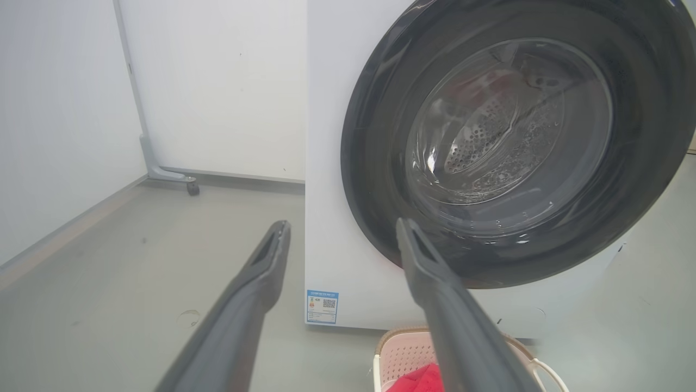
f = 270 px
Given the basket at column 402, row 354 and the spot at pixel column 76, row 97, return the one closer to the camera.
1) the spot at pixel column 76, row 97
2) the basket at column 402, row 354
2
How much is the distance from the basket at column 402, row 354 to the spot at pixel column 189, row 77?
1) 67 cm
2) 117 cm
2
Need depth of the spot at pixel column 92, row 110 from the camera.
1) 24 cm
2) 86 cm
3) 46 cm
2
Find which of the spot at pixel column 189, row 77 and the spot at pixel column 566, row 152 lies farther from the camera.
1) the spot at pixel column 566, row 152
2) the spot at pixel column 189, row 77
2
